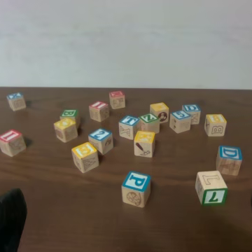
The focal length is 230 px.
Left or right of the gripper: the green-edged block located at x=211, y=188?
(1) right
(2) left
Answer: 1
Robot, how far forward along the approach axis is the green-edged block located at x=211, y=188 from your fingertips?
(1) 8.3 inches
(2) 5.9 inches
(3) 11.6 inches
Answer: 2
